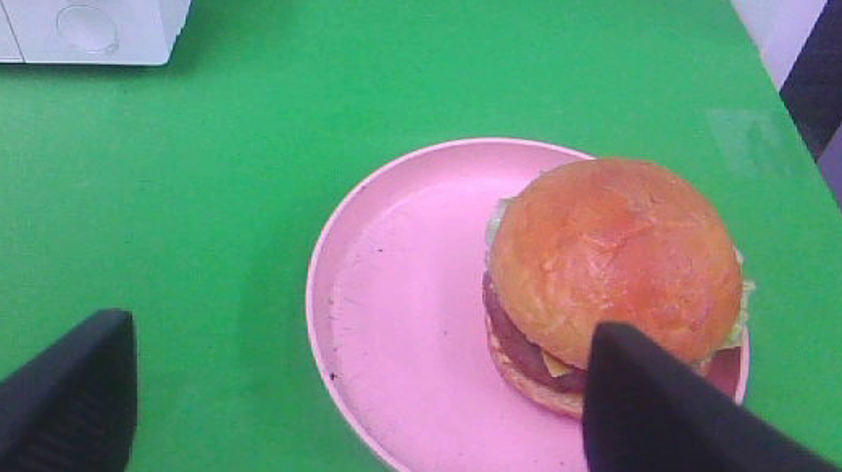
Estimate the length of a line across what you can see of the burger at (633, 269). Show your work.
Real span: about 10.9 cm
Edges: (488, 320), (730, 235)
Span in pixels = sqrt((730 - 488)^2 + (320 - 235)^2) = 256 px
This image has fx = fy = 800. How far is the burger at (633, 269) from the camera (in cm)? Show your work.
Depth = focal length * real span / span in pixels = 800 * 10.9 / 256 = 34.1 cm
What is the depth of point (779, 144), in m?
0.498
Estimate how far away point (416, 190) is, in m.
0.455
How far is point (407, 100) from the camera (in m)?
0.521
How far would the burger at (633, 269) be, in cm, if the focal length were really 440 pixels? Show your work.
Depth = focal length * real span / span in pixels = 440 * 10.9 / 256 = 18.7 cm
